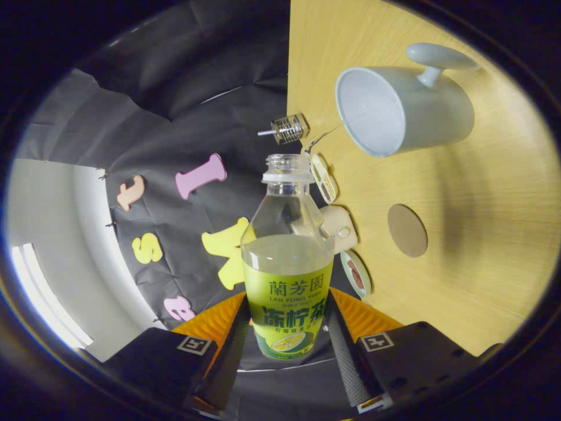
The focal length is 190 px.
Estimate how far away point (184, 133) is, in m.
0.805
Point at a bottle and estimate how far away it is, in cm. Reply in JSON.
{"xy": [287, 243], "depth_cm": 9.6}
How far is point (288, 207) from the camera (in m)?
0.102
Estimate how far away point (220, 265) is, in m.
0.857
